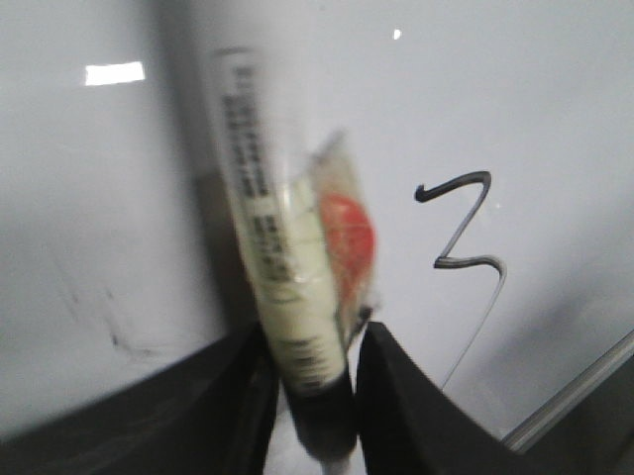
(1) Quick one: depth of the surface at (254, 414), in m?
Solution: 0.102
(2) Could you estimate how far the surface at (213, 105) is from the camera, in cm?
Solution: 13.9
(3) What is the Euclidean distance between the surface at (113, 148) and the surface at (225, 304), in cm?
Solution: 6.3
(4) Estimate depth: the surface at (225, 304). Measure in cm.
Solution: 15.9
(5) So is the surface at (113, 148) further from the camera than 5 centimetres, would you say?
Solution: Yes
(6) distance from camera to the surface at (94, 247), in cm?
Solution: 12.8
